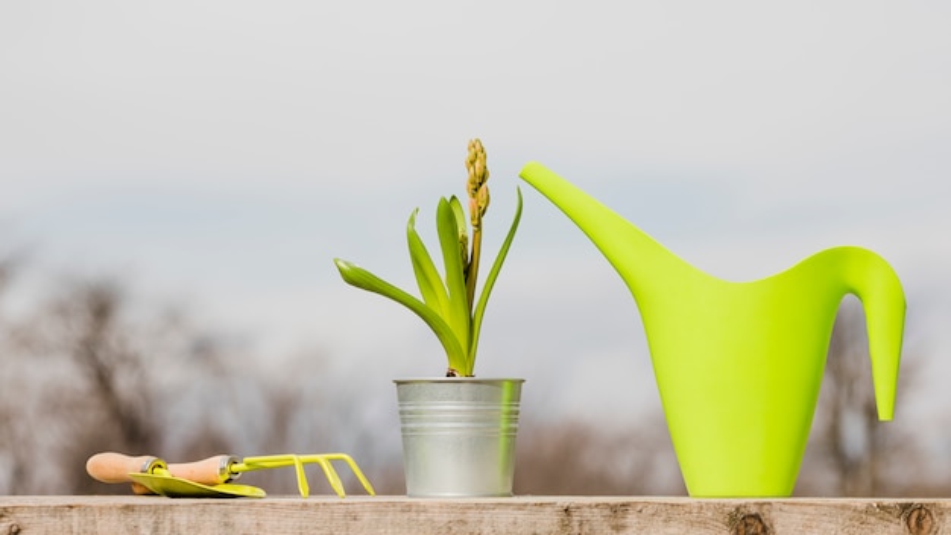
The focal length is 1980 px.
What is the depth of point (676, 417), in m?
1.646
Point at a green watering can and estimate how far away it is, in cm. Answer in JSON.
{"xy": [742, 345], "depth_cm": 162.0}
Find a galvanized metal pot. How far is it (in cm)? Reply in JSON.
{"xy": [459, 435], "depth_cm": 159.2}
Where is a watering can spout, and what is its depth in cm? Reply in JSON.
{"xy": [611, 233], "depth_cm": 167.3}
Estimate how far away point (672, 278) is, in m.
1.648
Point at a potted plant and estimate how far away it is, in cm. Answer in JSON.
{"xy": [453, 310], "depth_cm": 165.0}
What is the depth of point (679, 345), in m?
1.638
